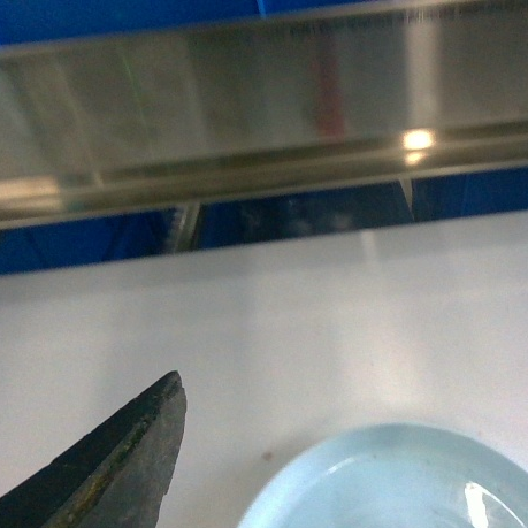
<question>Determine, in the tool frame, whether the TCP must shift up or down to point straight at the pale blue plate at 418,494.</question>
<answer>down</answer>
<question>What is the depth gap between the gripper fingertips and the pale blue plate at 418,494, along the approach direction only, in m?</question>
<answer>0.080</answer>
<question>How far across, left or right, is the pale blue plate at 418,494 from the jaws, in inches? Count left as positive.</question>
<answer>-1.4</answer>
